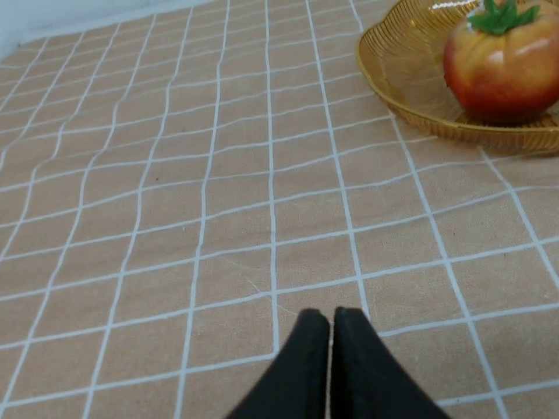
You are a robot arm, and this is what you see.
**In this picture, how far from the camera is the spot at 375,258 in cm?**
29.0 centimetres

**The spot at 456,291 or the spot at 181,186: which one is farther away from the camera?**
the spot at 181,186

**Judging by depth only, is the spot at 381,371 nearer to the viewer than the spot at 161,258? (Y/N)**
Y

